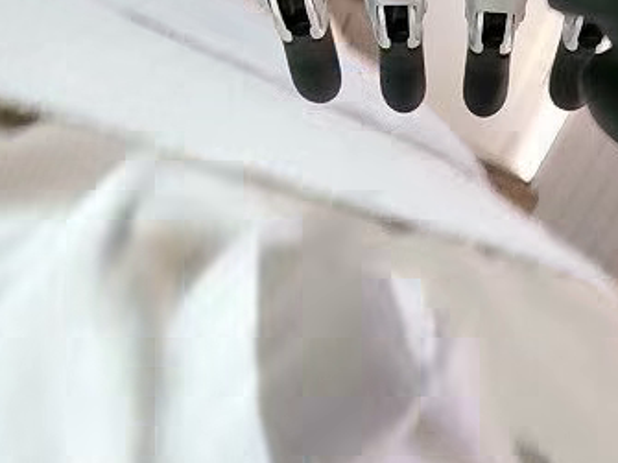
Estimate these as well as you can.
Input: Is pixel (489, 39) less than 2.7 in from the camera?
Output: No.
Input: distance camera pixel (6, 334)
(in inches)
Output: Maybe 6.0 in.
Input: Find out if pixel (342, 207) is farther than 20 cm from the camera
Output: Yes.
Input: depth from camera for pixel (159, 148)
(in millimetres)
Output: Roughly 295 mm.
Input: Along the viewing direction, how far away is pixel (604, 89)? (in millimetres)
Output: About 59 mm.
